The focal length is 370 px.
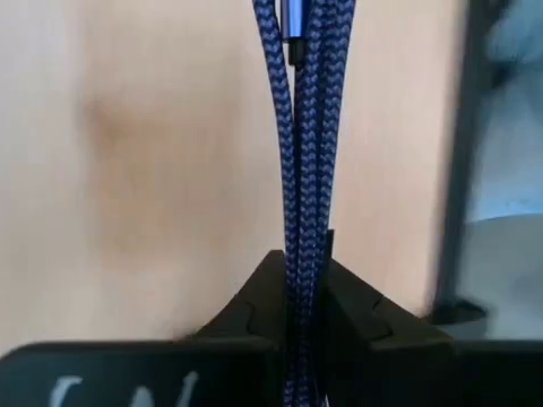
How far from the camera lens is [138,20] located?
11.5 centimetres

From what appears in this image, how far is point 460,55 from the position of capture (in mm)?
165

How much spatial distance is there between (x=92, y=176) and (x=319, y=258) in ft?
0.268

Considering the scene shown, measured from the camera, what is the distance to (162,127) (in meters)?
0.123

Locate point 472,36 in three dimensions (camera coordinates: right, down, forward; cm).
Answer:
(9.0, -7.5, 16.5)

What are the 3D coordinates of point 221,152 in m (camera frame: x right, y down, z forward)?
(-0.018, -0.019, 0.133)

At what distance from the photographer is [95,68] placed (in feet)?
0.370

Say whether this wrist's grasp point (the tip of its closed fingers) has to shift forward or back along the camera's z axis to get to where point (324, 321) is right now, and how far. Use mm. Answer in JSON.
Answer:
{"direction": "back", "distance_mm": 27}

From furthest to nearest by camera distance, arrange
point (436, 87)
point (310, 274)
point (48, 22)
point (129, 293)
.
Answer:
point (436, 87) > point (129, 293) > point (48, 22) > point (310, 274)

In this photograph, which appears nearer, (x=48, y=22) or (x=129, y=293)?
(x=48, y=22)

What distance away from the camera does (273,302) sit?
0.072 meters

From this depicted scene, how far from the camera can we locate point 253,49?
130 mm

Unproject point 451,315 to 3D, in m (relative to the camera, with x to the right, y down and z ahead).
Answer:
(0.097, 0.061, 0.196)

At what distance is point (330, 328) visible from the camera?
0.078 m

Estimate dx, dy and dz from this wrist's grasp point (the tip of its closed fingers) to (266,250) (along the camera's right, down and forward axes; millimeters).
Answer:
(-11, -1, 38)

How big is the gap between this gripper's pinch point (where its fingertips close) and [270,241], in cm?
3.9

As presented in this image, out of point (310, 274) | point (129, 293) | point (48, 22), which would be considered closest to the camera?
point (310, 274)

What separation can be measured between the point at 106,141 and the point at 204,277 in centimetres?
6.0

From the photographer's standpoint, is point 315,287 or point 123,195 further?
point 123,195

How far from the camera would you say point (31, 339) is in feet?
0.396

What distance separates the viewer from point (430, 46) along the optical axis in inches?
6.21

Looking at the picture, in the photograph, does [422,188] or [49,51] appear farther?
[422,188]

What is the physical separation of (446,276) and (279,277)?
140 millimetres

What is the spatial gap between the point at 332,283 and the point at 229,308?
0.025 m

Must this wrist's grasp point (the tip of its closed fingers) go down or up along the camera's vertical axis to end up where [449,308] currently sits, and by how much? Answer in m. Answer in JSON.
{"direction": "down", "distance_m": 0.036}

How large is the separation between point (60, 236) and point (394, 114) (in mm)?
137

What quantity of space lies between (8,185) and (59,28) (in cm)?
5.0
